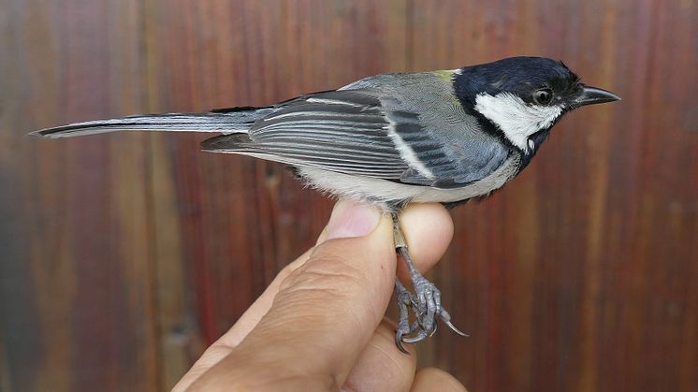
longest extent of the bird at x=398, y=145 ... 0.13 m
